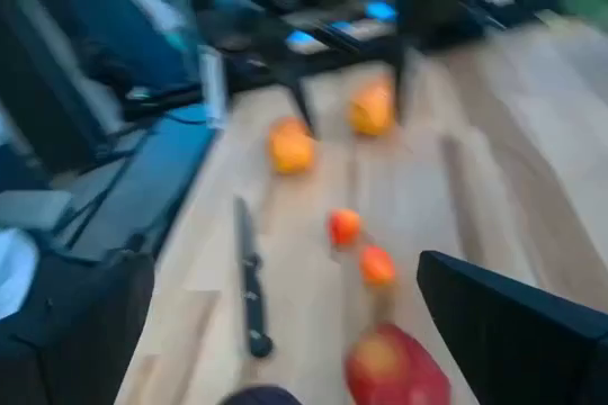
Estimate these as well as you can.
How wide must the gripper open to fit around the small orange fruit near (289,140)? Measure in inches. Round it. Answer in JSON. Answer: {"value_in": 2}
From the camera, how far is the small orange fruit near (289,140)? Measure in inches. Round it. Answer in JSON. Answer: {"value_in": 17}
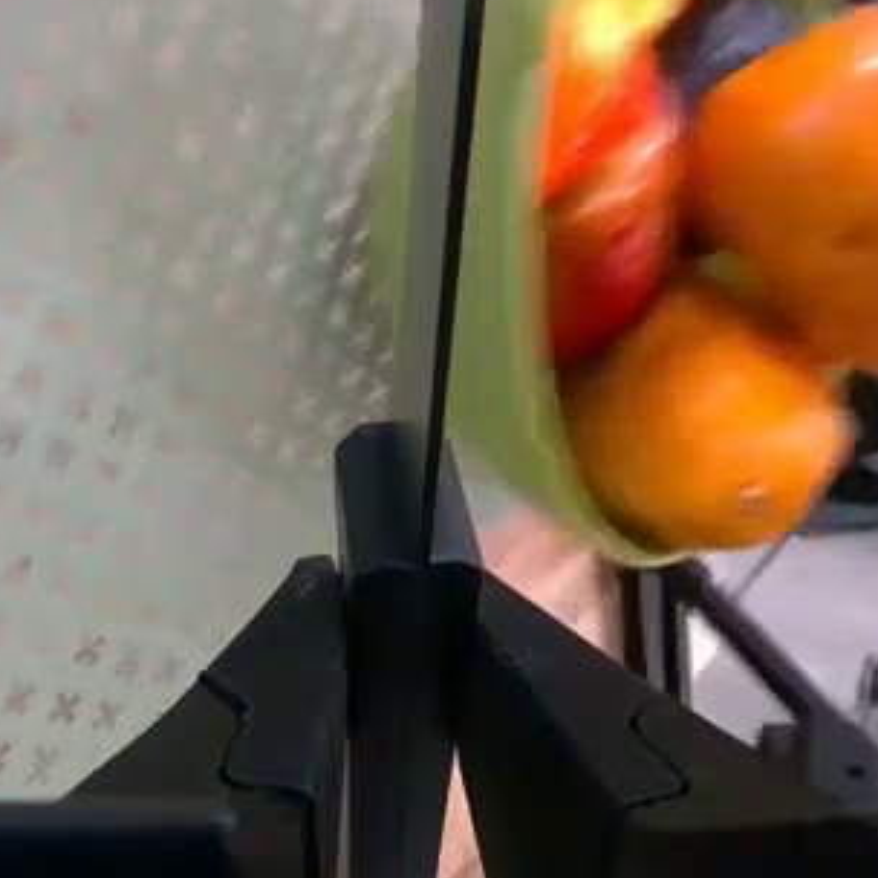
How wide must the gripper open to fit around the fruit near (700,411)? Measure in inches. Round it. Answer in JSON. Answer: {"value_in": 2}
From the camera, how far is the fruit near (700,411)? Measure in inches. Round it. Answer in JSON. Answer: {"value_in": 7}
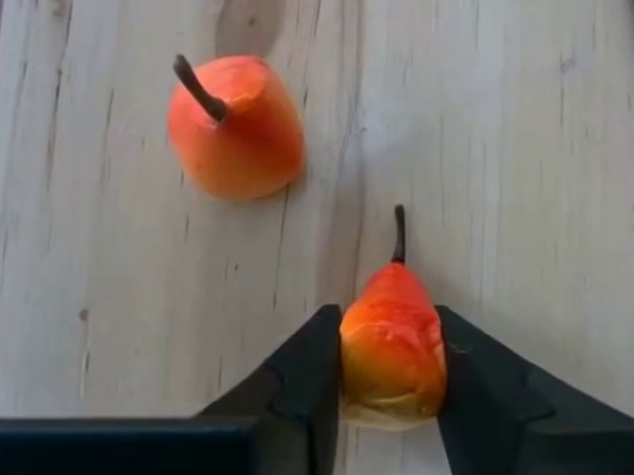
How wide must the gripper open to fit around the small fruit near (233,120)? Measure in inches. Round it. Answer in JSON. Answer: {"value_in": 1}
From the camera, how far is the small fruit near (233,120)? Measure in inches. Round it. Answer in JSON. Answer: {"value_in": 3}
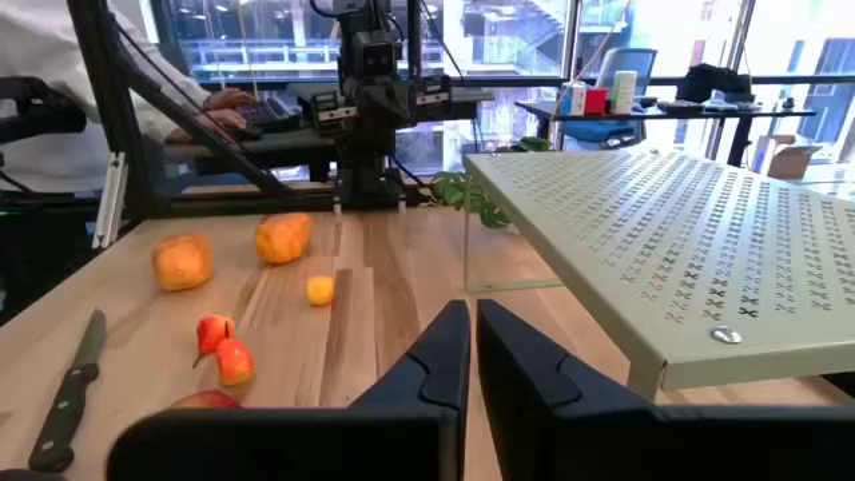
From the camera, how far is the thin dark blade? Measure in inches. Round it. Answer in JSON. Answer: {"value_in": 15}
